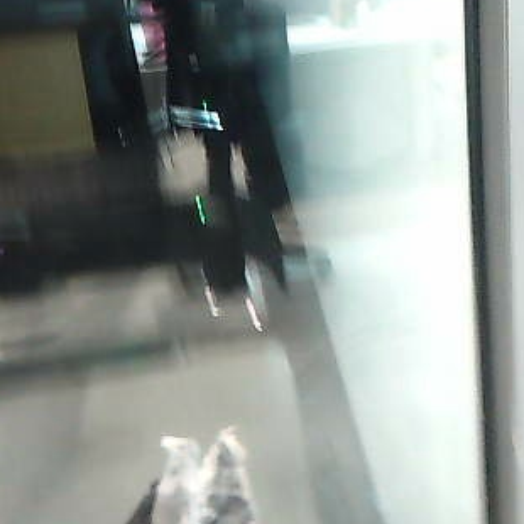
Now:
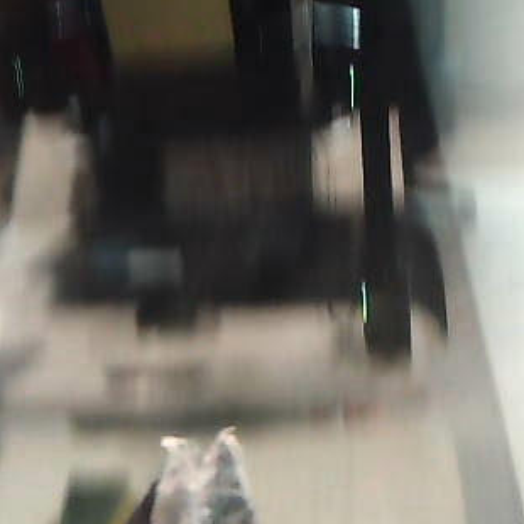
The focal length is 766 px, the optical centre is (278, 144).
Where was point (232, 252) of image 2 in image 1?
[81, 229]
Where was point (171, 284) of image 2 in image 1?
[18, 247]
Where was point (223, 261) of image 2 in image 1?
[72, 235]
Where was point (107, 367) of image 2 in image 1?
out of view
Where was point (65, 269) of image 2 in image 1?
out of view
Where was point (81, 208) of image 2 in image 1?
out of view
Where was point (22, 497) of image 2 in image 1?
out of view
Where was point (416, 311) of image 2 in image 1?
[255, 263]
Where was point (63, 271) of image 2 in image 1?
out of view
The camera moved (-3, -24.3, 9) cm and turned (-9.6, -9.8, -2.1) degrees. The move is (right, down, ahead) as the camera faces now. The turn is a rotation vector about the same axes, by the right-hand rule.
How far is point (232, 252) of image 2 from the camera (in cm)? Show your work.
In image 1: (81, 229)
Lens distortion: small
With the camera's turn undone = (81, 229) rotated by (9.6, 9.8, 2.1) degrees = (216, 95)
Disparity in y = 95 - 252 = -157 px
Pixels from centre = 95 - 144 = -49 px
Depth = (focal length * move down - pixels from centre * move ahead) / disparity = (766 * (-24.3) - (-49) * 9) / (-157) = (-18613.8 - (-441)) / (-157) = -18172.8 / (-157) = 115.8 cm
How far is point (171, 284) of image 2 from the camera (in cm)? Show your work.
In image 1: (18, 247)
Lens distortion: small
With the camera's turn undone = (18, 247) rotated by (9.6, 9.8, 2.1) degrees = (158, 109)
Disparity in y = 109 - 284 = -175 px
Pixels from centre = 109 - 144 = -35 px
Depth = (focal length * move down - pixels from centre * move ahead) / disparity = (766 * (-24.3) - (-35) * 9) / (-175) = (-18613.8 - (-315)) / (-175) = -18298.8 / (-175) = 104.6 cm
